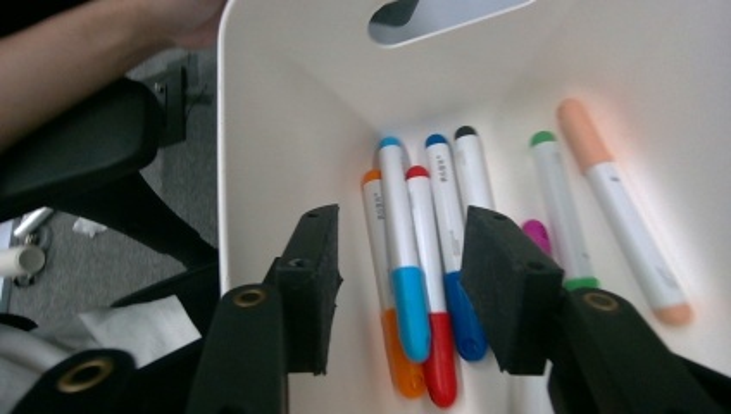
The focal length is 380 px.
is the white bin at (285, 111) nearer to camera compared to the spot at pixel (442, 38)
yes
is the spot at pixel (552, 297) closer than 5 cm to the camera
no
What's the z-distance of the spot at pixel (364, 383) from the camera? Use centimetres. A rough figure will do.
18
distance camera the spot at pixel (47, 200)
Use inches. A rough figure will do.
12
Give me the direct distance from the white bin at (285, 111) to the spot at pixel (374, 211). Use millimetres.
92
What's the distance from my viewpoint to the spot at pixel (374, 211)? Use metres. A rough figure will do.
0.23
